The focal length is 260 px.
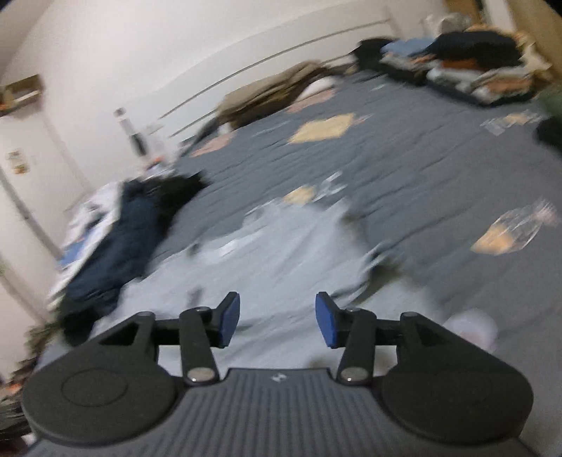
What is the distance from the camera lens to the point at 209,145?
118.5 centimetres

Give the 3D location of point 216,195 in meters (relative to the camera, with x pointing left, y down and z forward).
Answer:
(0.152, -0.100, 0.628)

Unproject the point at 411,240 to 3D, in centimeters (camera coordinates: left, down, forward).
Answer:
(-14.9, 0.5, 26.6)

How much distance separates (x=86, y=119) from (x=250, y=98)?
1.544 m

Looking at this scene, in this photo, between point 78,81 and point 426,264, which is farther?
point 78,81

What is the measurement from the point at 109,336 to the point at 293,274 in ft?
0.792

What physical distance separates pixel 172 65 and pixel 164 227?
142.2cm

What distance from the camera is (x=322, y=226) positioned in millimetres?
311

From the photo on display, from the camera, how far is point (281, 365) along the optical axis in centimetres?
22.3

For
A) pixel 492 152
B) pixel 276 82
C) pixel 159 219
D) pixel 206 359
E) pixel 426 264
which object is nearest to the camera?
pixel 206 359

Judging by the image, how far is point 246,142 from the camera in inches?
34.48

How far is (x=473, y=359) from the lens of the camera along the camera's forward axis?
51 millimetres

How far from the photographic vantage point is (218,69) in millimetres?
1390

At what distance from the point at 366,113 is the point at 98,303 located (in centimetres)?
78.2

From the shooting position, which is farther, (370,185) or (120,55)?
(120,55)

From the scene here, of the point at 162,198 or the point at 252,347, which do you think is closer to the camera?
the point at 252,347

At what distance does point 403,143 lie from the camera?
1.336ft

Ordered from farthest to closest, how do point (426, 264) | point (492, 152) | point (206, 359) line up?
1. point (492, 152)
2. point (426, 264)
3. point (206, 359)

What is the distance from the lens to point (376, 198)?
0.345m

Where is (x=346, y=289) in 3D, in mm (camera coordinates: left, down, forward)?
(-68, 52, 248)

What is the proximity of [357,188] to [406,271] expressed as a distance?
0.574 ft

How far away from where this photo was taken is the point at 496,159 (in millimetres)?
263

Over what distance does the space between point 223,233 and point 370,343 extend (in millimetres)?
408
